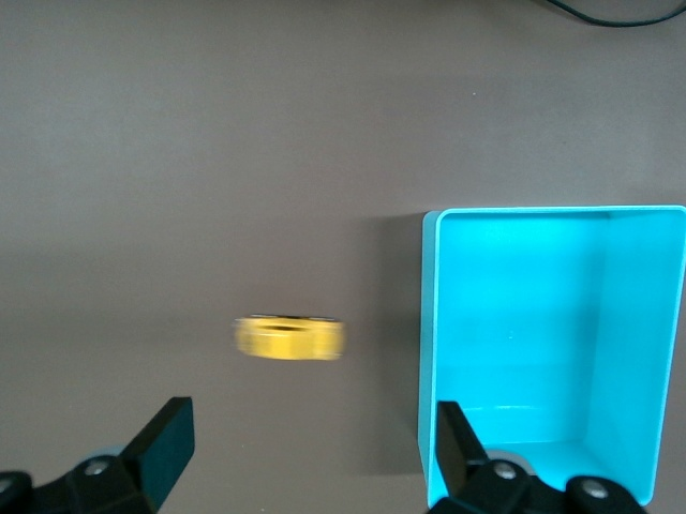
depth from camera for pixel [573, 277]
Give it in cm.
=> It's about 49.5 centimeters away.
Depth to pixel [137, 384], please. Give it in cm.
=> 49.6 centimeters or so.
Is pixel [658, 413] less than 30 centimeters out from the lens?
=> No
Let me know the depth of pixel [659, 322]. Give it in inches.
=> Its depth is about 16.8 inches.
